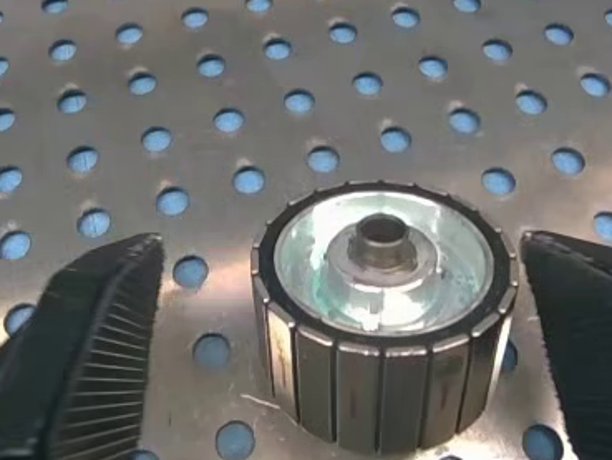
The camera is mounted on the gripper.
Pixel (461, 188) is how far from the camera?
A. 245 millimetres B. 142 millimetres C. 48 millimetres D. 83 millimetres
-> B
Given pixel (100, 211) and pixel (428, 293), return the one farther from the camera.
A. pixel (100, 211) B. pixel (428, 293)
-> A
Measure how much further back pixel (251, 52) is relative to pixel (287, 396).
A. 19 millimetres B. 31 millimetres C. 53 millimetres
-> C
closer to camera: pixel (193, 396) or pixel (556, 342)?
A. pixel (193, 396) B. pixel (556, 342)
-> B
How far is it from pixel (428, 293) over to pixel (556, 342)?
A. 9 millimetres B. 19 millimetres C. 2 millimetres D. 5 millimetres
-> B
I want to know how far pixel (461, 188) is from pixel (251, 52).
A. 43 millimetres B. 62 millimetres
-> B
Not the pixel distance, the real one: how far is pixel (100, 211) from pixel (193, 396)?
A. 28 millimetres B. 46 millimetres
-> B
